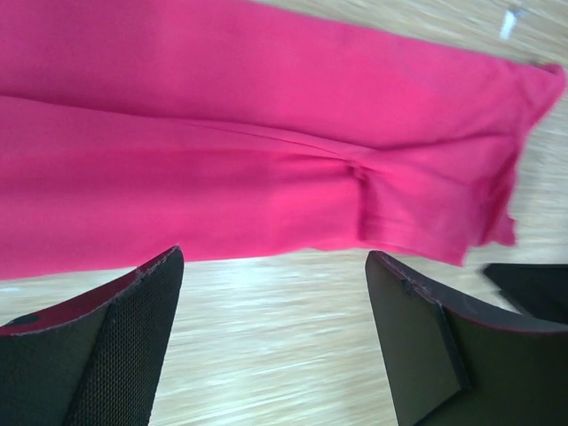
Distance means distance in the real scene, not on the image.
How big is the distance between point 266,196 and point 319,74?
99 mm

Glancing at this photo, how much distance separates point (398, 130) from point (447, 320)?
0.248m

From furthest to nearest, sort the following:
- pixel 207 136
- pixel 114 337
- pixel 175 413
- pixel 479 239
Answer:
pixel 479 239 > pixel 175 413 > pixel 207 136 > pixel 114 337

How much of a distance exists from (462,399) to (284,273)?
229mm

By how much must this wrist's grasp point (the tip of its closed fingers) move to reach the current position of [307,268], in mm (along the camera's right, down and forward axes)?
(23, 29, 157)

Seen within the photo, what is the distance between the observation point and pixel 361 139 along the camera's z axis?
28.7 centimetres

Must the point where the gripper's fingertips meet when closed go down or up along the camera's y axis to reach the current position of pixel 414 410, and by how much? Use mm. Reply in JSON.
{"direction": "down", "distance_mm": 37}

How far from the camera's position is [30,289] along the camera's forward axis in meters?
0.218

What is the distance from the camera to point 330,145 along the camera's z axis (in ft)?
0.899

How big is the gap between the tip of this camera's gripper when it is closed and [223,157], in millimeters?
118

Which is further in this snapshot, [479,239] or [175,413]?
[479,239]

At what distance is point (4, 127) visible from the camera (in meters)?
0.190

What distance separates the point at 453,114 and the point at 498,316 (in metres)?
0.290

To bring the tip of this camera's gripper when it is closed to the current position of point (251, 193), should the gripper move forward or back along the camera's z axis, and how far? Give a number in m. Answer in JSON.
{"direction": "forward", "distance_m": 0.109}

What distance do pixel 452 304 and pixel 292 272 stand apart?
0.219m

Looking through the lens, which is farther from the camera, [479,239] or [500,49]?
[479,239]

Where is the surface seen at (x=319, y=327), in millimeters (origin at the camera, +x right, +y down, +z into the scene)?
(33, 108, 332)

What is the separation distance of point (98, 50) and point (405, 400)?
0.228 m

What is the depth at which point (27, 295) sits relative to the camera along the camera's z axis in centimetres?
21.8

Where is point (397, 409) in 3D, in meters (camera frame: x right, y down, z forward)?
(0.036, 0.063, 0.112)

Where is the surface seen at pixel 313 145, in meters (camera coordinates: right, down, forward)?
(0.022, -0.054, 0.269)

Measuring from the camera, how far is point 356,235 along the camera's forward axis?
297 millimetres

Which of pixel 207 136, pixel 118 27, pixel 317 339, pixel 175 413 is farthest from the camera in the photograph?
pixel 317 339

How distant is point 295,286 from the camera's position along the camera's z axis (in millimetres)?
307

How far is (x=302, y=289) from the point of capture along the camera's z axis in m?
0.310

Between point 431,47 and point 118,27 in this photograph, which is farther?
point 431,47

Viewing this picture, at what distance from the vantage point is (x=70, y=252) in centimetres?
22.0
